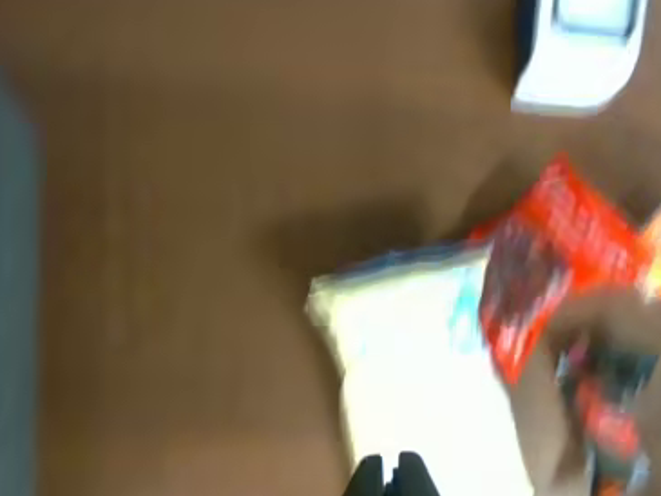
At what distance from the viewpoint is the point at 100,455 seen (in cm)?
42.9

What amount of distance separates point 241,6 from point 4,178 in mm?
230

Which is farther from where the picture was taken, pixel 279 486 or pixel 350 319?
pixel 279 486

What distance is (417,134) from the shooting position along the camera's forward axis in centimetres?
49.1

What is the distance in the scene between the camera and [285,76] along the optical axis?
0.486 meters

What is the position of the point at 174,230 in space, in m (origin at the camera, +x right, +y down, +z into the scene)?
(-0.115, -0.012, 0.458)

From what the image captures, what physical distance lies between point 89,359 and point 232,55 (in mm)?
255

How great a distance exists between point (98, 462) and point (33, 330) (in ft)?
0.339

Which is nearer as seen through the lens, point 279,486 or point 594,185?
point 279,486

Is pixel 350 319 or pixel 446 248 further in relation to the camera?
pixel 446 248

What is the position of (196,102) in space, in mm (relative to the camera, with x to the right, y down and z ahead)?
(-102, -112, 475)

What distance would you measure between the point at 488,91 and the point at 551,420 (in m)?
0.286

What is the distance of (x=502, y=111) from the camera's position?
503mm

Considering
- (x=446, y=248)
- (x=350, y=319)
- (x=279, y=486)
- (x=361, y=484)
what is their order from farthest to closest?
(x=446, y=248)
(x=279, y=486)
(x=350, y=319)
(x=361, y=484)

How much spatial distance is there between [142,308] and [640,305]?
41.3 centimetres

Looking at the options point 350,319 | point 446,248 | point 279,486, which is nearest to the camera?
point 350,319

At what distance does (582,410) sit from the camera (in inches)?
18.42

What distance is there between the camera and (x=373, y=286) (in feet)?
1.351

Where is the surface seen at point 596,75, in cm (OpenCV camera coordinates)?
(21.2, -13.8, 45.3)

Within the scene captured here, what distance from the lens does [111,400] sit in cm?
43.5

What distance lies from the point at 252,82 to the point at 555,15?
0.241 meters

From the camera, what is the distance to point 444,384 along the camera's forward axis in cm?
41.8

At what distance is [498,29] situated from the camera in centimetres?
51.4
